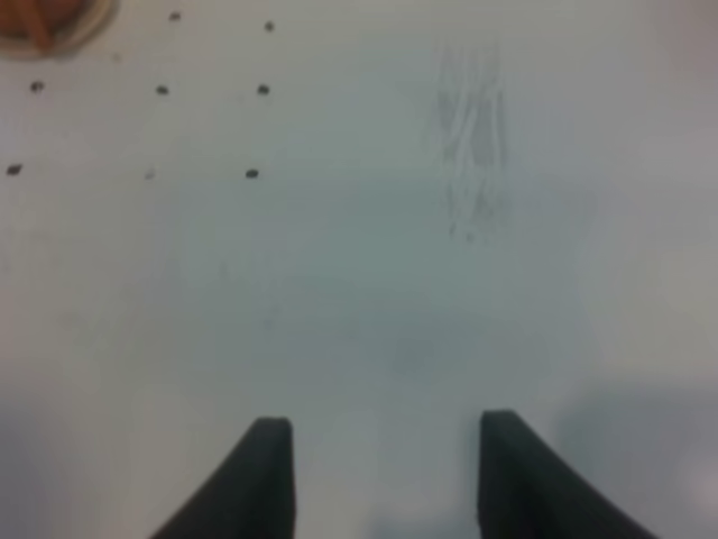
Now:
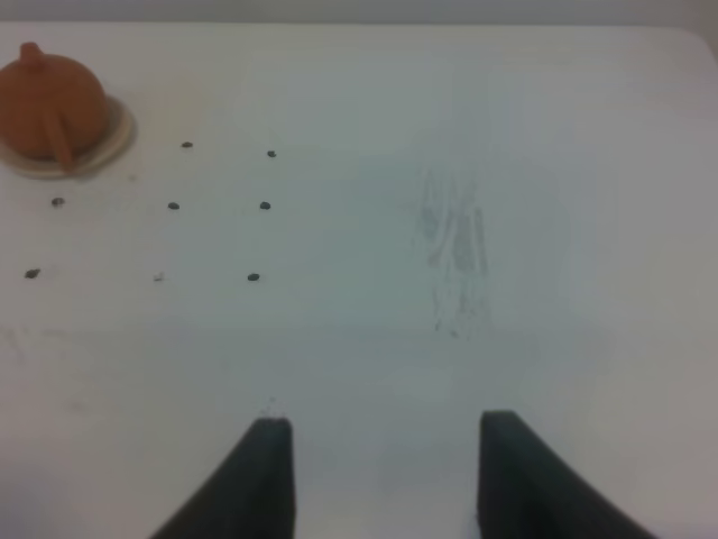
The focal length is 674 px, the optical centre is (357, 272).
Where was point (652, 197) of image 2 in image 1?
[697, 76]
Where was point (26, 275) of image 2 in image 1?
[8, 171]
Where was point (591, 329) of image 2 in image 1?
[619, 231]
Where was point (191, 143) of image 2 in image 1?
[179, 13]
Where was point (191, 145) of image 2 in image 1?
[179, 16]
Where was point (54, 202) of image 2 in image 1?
[32, 87]
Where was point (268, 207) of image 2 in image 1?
[267, 90]
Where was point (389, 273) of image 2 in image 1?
[400, 168]
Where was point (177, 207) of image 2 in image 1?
[167, 91]
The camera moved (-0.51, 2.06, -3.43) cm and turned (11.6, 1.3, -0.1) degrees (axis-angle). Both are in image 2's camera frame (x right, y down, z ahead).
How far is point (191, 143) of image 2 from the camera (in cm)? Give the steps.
In image 1: (179, 13)
Lens distortion: small
Without the rotation = (179, 13) rotated by (-11.6, -1.3, 0.1) degrees = (173, 159)
Disparity in x = 173 - 191 = -18 px
Pixels from centre = 173 - 357 = -184 px
Depth = (focal length · move right - pixels from centre · move ahead) / disparity = (674 · (-0.51) - (-184) · (-3.43)) / (-18) = (-343.74 - 631.12) / (-18) = -974.86 / (-18) = 54.2 cm
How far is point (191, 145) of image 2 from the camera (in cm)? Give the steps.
In image 1: (179, 16)
Lens distortion: small
Without the rotation = (179, 16) rotated by (-11.6, -1.3, 0.1) degrees = (173, 162)
Disparity in x = 173 - 191 = -18 px
Pixels from centre = 173 - 357 = -184 px
Depth = (focal length · move right - pixels from centre · move ahead) / disparity = (674 · (-0.51) - (-184) · (-3.43)) / (-18) = (-343.74 - 631.12) / (-18) = -974.86 / (-18) = 54.2 cm
